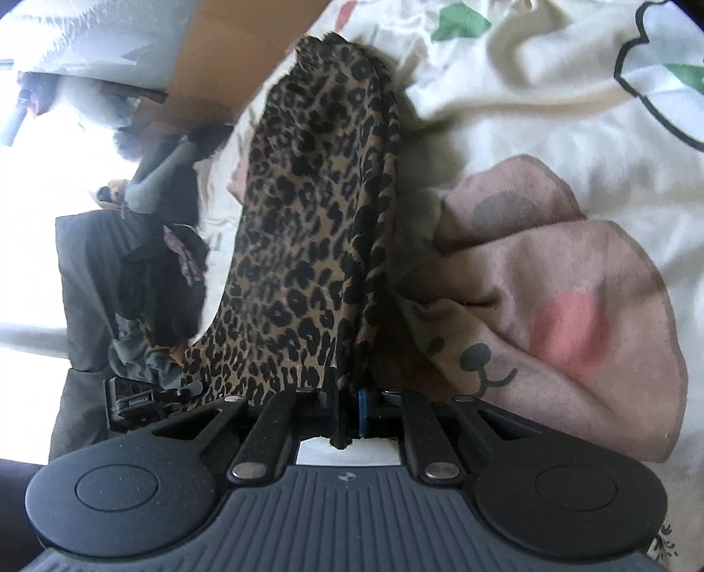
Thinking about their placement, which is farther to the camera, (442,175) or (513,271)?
(442,175)

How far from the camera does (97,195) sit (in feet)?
2.688

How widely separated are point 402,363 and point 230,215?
0.487 metres

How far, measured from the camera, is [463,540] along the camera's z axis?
38 mm

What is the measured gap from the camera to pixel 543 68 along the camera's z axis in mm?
108

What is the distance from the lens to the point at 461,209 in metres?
0.150

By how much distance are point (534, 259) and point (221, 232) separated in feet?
1.893

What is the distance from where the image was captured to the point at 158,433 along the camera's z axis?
0.064 meters

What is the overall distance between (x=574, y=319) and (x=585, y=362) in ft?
0.058

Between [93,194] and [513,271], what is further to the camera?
[93,194]

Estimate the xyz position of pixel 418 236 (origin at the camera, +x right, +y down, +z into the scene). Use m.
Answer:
(0.037, -0.034, 0.175)

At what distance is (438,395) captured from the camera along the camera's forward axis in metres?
0.146

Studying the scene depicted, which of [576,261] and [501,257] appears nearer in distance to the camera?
[576,261]

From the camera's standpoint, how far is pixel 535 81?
0.114 metres

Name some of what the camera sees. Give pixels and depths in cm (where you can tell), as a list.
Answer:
- bedspread [528,110]: 12.5 cm
- leopard-print garment [307,229]

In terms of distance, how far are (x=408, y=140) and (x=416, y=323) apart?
0.419 feet

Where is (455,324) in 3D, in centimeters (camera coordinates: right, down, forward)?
(4.8, 1.2, 14.5)

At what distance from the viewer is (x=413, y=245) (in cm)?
17.8
